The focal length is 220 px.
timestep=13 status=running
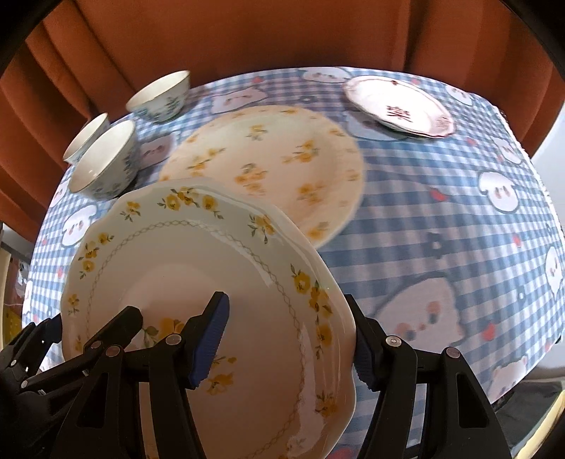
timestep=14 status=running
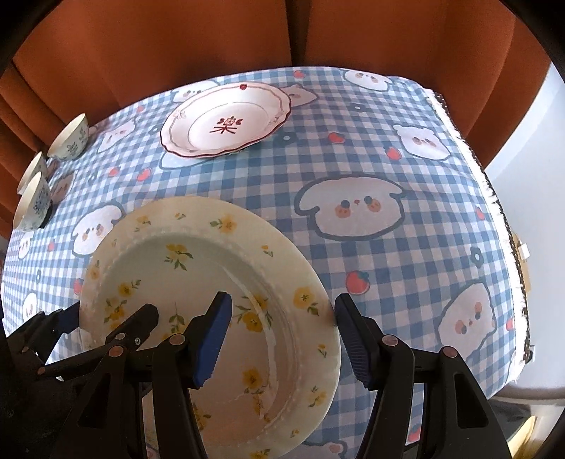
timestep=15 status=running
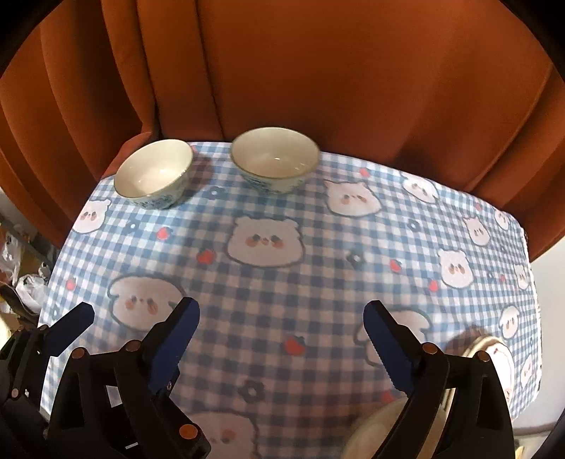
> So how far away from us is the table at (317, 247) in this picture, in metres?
0.279
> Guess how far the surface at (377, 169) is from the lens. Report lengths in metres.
0.366
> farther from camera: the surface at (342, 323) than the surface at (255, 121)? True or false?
False.
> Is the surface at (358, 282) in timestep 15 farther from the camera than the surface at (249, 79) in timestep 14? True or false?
False.
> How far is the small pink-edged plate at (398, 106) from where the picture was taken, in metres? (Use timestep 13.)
0.251
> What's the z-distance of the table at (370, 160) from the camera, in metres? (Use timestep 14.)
0.228
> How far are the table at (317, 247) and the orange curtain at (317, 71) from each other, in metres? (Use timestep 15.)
0.255
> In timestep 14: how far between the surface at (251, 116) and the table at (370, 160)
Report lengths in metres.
0.165
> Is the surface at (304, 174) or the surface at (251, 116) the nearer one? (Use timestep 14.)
surface at (304, 174)
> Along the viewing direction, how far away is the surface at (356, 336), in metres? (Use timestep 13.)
0.082
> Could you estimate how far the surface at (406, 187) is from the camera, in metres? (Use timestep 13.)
0.195
